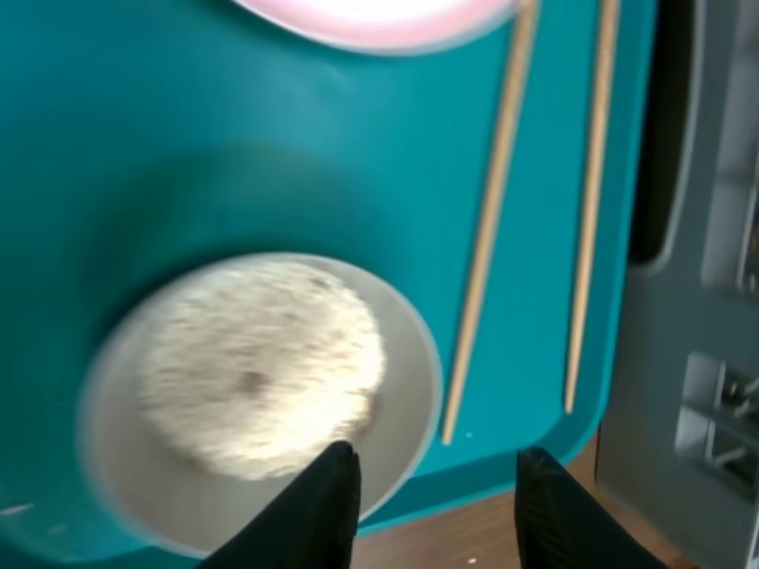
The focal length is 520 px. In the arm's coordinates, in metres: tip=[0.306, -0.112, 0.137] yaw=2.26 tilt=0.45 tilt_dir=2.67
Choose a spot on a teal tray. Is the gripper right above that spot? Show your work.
Teal tray: at (165, 139)
Where the gripper would land: (307, 284)
Offset right in the image ≈ -0.046 m
Offset up in the image ≈ 0.057 m
Image right, in the arm's axes = (cos(yaw), sin(yaw)) = (cos(2.26), sin(2.26)) = (-0.636, 0.772)
Image up, in the arm's axes = (-sin(yaw), cos(yaw)) = (-0.772, -0.636)
Move = offset right · image right + offset up · image up = -0.046 · (-0.636, 0.772) + 0.057 · (-0.772, -0.636) = (-0.015, -0.072) m
Goal = tip + move = (0.306, -0.112) + (-0.015, -0.072) = (0.291, -0.184) m
Length of the move = √((-0.015)² + (-0.072)²) = 0.074 m
Lined up (within 0.02 m)? 0.074 ≥ 0.02, so no
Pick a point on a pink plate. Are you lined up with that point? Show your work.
Pink plate: at (377, 26)
Where the gripper would land: (307, 284)
Offset right in the image ≈ 0.030 m
Offset up in the image ≈ 0.097 m
Image right, in the arm's axes = (cos(yaw), sin(yaw)) = (cos(2.26), sin(2.26)) = (-0.636, 0.772)
Image up, in the arm's axes = (-sin(yaw), cos(yaw)) = (-0.772, -0.636)
Move = offset right · image right + offset up · image up = 0.030 · (-0.636, 0.772) + 0.097 · (-0.772, -0.636) = (-0.094, -0.039) m
Goal = tip + move = (0.306, -0.112) + (-0.094, -0.039) = (0.212, -0.151) m
Length of the move = √((-0.094)² + (-0.039)²) = 0.102 m
Lined up (within 0.02 m)? 0.102 ≥ 0.02, so no
